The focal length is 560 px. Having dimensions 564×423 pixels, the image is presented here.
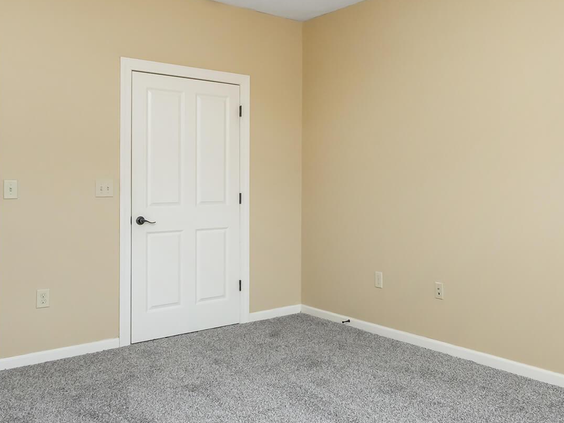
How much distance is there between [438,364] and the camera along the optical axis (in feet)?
11.9

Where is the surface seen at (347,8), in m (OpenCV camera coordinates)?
(0.55, -1.69, 4.54)

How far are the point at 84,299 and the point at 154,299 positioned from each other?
0.49 m

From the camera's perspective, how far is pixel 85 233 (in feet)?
13.6

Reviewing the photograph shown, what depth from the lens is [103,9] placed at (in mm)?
4117

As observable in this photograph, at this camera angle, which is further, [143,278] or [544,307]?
[143,278]

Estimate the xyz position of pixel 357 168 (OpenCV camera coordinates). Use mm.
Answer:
(633, -351, 4522)

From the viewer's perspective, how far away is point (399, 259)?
165 inches

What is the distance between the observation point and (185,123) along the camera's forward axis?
177 inches

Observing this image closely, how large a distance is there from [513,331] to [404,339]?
0.94m

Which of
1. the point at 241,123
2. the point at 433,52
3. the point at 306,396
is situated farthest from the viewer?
the point at 241,123

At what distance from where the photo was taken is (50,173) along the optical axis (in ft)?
13.1

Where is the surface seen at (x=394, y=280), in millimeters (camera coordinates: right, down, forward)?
(873, 522, 4240)

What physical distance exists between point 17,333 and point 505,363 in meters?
3.11

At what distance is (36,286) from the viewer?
399 cm

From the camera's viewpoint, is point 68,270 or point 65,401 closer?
point 65,401

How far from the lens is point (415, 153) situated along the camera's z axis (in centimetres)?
401

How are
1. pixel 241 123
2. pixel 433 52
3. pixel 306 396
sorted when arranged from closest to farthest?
pixel 306 396, pixel 433 52, pixel 241 123

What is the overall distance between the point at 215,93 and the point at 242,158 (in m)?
0.57

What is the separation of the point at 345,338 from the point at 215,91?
7.22 feet

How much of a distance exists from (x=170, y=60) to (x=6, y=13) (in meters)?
1.08

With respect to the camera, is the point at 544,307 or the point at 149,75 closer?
the point at 544,307

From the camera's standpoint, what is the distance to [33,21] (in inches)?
153
